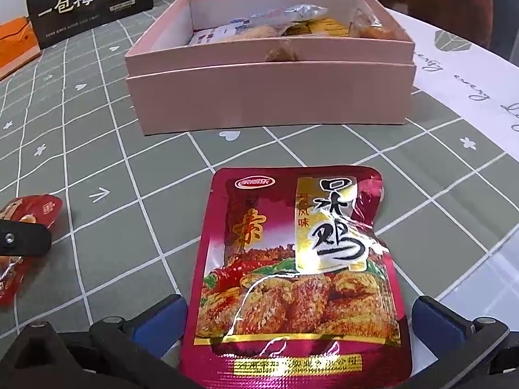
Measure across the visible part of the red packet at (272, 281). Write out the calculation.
Real size ≈ 9.6 cm
Endpoints: (193, 283), (396, 278)
Size in the image = sqrt((396 - 193)^2 + (283 - 278)^2) = 203 px
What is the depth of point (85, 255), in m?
0.172
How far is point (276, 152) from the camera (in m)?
0.224
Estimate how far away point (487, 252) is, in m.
0.173
